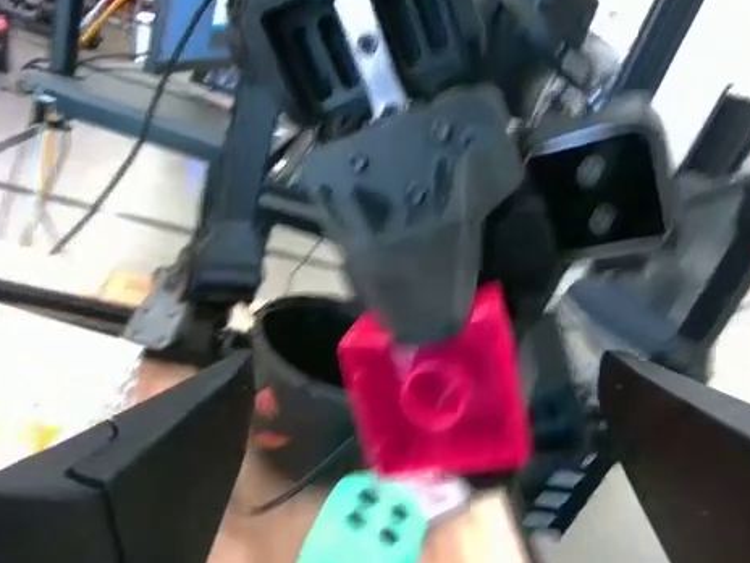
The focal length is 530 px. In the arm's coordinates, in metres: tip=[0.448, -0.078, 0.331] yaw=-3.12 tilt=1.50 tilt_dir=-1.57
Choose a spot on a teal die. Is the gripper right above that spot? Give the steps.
Teal die: pixel (367, 533)
Going straight down, the gripper lands at: (432, 372)
Offset right in the image ≈ 0.061 m, after correcting for the viewing angle (in raw pixels, the point is left of the landing spot)
Offset up in the image ≈ 0.189 m, after correcting for the viewing angle (in raw pixels, the point is below the landing spot)
Image right, in the arm's axes = (cos(yaw), sin(yaw)) = (cos(-3.12), sin(-3.12)) = (-1.000, -0.022)
Image up, in the arm's axes = (-sin(yaw), cos(yaw)) = (0.022, -1.000)
Move = offset right · image right + offset up · image up = 0.061 · (-1.000, -0.022) + 0.189 · (0.022, -1.000) = (-0.057, -0.190) m
Goal = tip + move = (0.448, -0.078) + (-0.057, -0.190) = (0.391, -0.268) m
Distance to move = √((-0.057)² + (-0.190)²) = 0.198 m
Lined up (within 0.02 m)? 0.198 ≥ 0.02, so no
